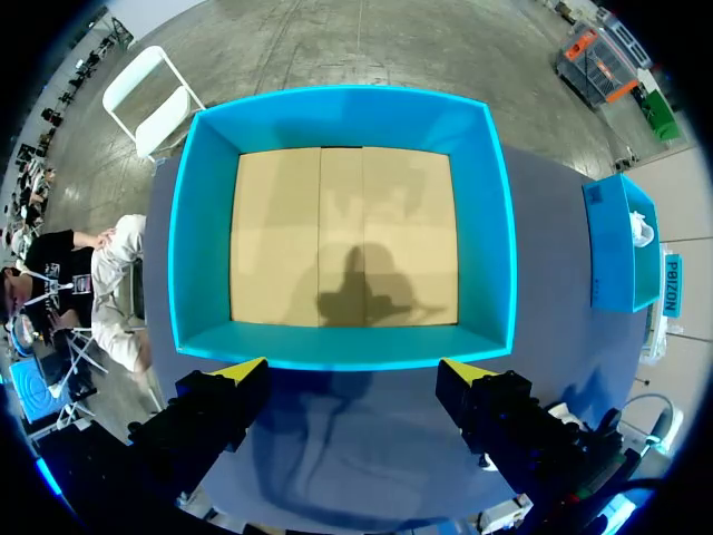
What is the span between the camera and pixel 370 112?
0.247 meters

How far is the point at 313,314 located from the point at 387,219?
177mm

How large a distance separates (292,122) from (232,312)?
0.299 metres

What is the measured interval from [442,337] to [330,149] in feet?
1.052

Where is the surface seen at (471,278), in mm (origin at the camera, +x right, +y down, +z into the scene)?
(162, 7, 298)

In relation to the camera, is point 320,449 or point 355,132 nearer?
point 355,132

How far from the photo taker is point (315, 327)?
33.4 cm

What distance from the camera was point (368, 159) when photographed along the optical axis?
0.338m

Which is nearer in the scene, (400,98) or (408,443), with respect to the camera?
(400,98)

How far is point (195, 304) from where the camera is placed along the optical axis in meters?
0.242

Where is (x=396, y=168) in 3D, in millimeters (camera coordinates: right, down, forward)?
(64, -162, 338)

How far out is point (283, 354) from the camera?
21.7 cm

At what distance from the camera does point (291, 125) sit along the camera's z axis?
273 mm

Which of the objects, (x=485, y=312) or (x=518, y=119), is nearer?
(x=485, y=312)

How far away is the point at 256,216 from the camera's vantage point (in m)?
0.337

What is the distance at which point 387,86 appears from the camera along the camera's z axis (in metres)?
0.203

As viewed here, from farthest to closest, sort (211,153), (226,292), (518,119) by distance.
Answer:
1. (518,119)
2. (226,292)
3. (211,153)

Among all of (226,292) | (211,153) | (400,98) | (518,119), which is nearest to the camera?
(400,98)

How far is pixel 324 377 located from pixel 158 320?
1.135ft

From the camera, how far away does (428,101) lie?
0.215 m

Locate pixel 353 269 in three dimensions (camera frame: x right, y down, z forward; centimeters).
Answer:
(-0.1, -0.6, 33.9)

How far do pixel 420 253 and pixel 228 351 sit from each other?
0.933 feet

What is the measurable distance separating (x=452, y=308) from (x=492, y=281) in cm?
10.8
